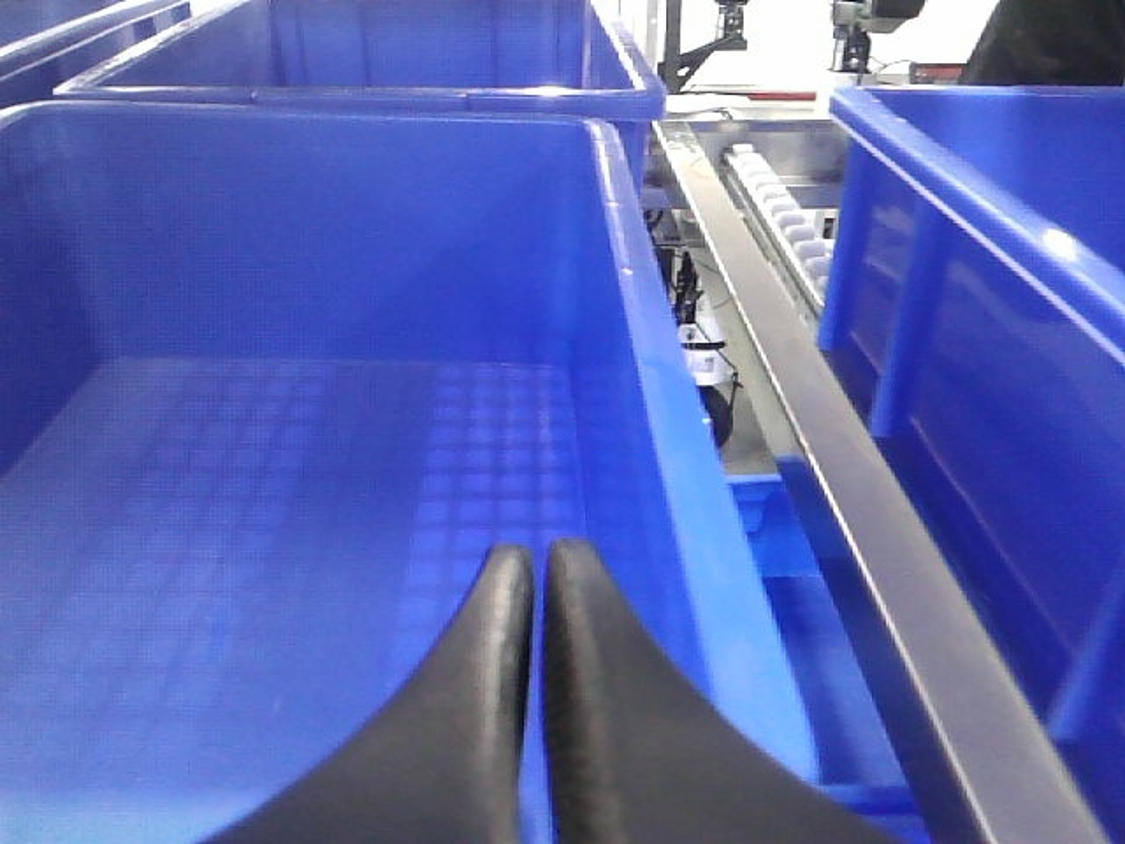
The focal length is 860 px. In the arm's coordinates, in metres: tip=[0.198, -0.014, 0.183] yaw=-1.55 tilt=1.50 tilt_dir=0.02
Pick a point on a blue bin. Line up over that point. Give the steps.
Blue bin: pixel (262, 475)
Where the gripper would land: below the image
Error right in the image ≈ -0.140 m
Error up in the image ≈ 0.300 m
Image right, in the arm's axes = (cos(yaw), sin(yaw)) = (cos(-1.55), sin(-1.55)) = (0.021, -1.000)
Image up, in the arm's axes = (-sin(yaw), cos(yaw)) = (1.000, 0.021)
Move = error right × image right + error up × image up = -0.140 × (0.021, -1.000) + 0.300 × (1.000, 0.021) = (0.297, 0.146) m
Goal = tip + move = (0.198, -0.014) + (0.297, 0.146) = (0.495, 0.132) m
Length of the move = √(0.297² + 0.146²) = 0.331 m
Lined up to begin with (within 0.02 m)? 0.331 ≥ 0.02, so no
